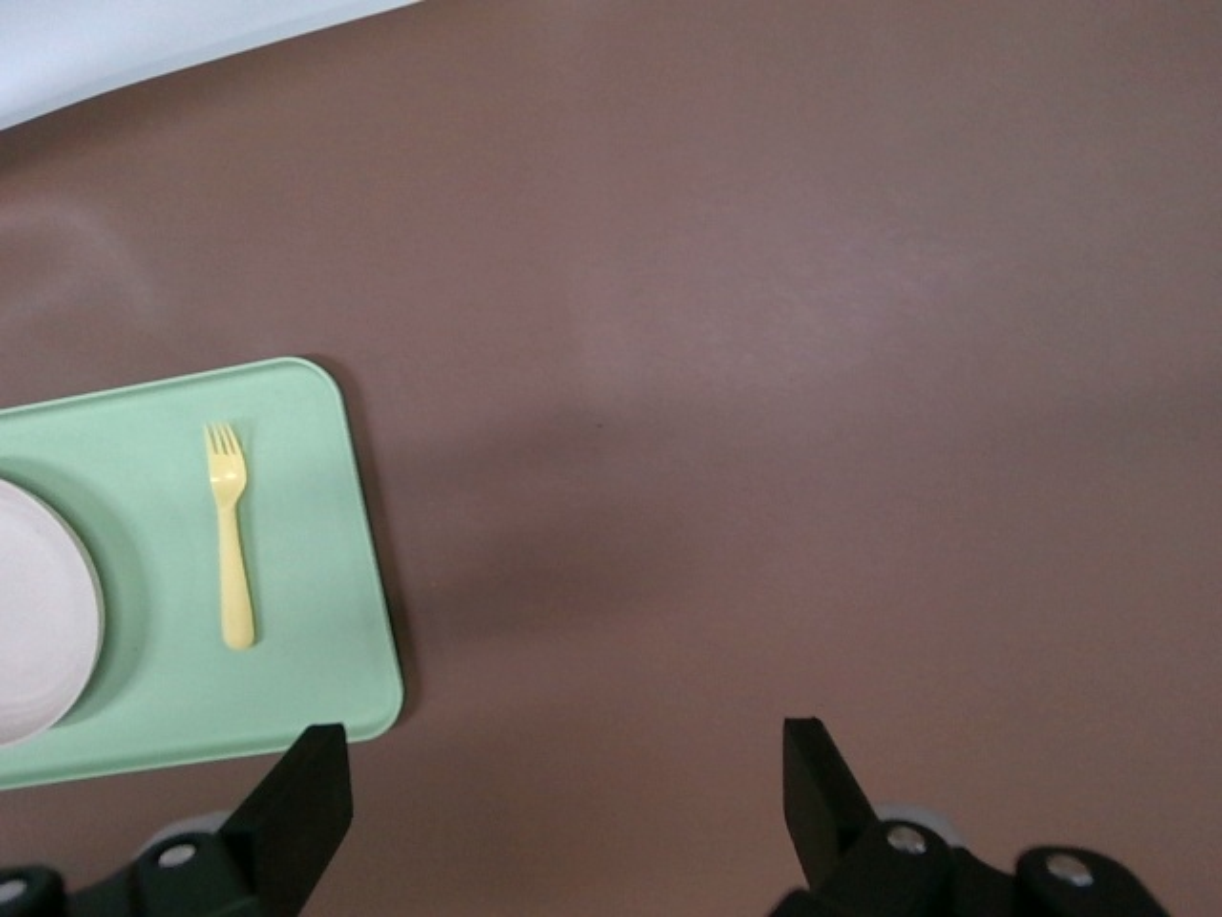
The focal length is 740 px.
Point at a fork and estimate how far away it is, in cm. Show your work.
Pixel: (226, 467)
Opposite edges: (222, 422), (242, 649)
Span in pixels = √((242 − 222)² + (649 − 422)²) = 228 px
True span ≈ 15.7 cm
Depth = focal length × true span ÷ span in pixels = 740 × 15.7 ÷ 228 = 51.0 cm
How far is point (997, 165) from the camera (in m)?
0.444
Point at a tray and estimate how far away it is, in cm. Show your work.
Pixel: (117, 459)
Opposite edges: (153, 383), (204, 758)
Span in pixels = √((204 − 153)² + (758 − 383)²) = 378 px
True span ≈ 26.7 cm
Depth = focal length × true span ÷ span in pixels = 740 × 26.7 ÷ 378 = 52.3 cm
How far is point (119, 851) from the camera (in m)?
0.537
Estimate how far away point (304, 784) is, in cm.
12.7
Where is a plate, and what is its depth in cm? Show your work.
Pixel: (48, 581)
Opposite edges: (51, 511), (51, 725)
Span in pixels = 725 − 511 = 214 px
True span ≈ 15.0 cm
Depth = focal length × true span ÷ span in pixels = 740 × 15.0 ÷ 214 = 51.9 cm
